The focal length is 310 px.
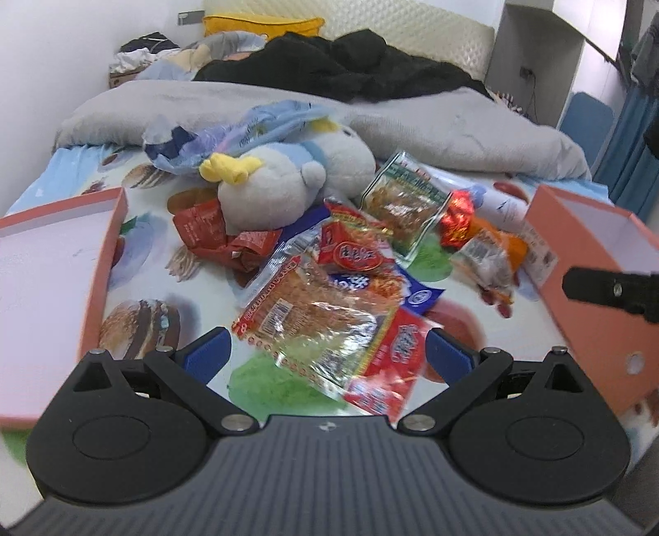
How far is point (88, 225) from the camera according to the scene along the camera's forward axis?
313mm

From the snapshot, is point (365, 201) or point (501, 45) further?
point (501, 45)

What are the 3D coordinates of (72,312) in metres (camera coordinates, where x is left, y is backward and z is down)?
(0.256, -0.222, 0.054)

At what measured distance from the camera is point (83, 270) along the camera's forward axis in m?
0.261

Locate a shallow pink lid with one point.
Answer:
(45, 268)

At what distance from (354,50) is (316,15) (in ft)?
3.550

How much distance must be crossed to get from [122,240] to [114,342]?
147mm

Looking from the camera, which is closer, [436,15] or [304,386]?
[304,386]

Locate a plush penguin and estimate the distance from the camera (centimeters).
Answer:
(280, 181), 29.8 centimeters

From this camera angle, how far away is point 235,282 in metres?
0.299

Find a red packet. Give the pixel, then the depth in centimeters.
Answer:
[391,363], 24.6 centimeters

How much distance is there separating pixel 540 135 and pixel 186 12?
1.991 meters

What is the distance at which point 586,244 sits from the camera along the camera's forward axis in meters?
0.264

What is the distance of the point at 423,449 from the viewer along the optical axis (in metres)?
0.050

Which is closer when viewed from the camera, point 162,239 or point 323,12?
point 162,239

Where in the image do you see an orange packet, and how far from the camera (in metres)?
(487,251), 0.338 metres

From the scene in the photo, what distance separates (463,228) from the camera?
0.386 metres

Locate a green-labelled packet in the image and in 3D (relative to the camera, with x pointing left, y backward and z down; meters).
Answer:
(401, 202), at (-0.092, -0.384, -0.071)

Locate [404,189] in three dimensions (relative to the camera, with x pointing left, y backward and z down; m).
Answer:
(-0.099, -0.394, -0.090)

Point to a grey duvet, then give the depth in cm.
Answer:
(412,120), 55.9 cm

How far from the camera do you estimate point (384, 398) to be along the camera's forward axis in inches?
8.85

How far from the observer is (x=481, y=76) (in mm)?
1647

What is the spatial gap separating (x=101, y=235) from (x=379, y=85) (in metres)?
0.628
